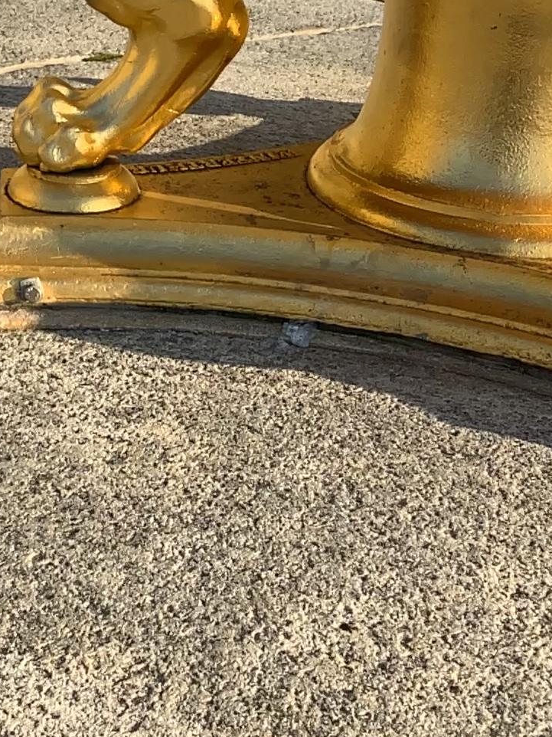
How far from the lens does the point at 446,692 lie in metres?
0.61

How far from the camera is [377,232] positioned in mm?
946

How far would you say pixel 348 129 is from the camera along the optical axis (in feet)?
3.39

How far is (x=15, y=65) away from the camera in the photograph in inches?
61.7

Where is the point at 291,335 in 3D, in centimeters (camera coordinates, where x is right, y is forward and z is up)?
(1, 93, 2)

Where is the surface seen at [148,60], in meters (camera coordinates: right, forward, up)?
(-0.10, 0.95, 0.24)

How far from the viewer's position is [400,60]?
3.21 feet

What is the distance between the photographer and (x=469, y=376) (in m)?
0.89

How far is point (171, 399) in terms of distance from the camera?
2.77 ft

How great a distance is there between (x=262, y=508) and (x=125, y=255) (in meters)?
0.29

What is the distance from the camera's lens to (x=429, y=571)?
691 mm

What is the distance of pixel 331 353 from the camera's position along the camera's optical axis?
0.91 m

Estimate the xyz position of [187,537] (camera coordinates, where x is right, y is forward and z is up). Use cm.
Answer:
(-5, 71, -10)

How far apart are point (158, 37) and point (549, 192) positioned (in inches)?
12.6
